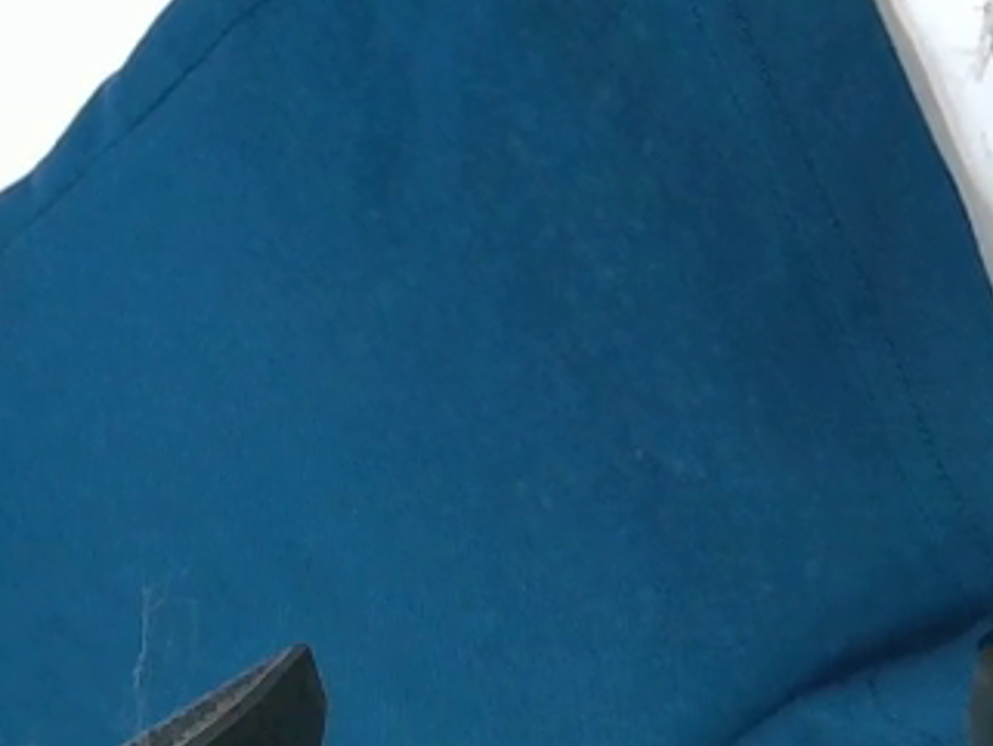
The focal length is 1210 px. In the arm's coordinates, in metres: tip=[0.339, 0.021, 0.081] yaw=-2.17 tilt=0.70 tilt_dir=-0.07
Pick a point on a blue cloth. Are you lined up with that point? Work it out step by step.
Blue cloth: at (493, 317)
Where the gripper would land if lowered vertically: (795, 543)
Offset right in the picture ≈ -0.056 m
Offset up in the picture ≈ 0.037 m
Picture right, in the arm's axes = (cos(yaw), sin(yaw)) = (cos(-2.17), sin(-2.17)) = (-0.564, -0.826)
Picture up, in the arm's axes = (-sin(yaw), cos(yaw)) = (0.826, -0.564)
Move = offset right · picture right + offset up · picture up = -0.056 · (-0.564, -0.826) + 0.037 · (0.826, -0.564) = (0.062, 0.025) m
Goal = tip + move = (0.339, 0.021) + (0.062, 0.025) = (0.401, 0.046) m
Length of the move = √(0.062² + 0.025²) = 0.067 m
Lined up (within 0.02 m)? 0.067 ≥ 0.02, so no
